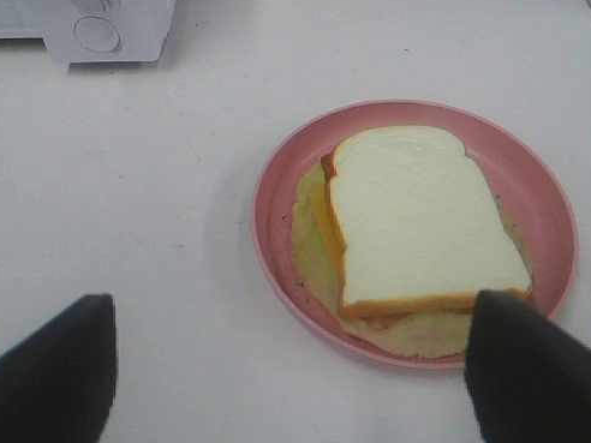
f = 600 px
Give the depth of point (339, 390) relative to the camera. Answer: It's 14.1 inches away.
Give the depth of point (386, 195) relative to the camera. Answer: It's 14.7 inches away.
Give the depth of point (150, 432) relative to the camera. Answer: It's 13.7 inches away.
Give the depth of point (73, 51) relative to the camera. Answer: It's 19.7 inches away.
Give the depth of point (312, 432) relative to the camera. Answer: It's 13.6 inches away.
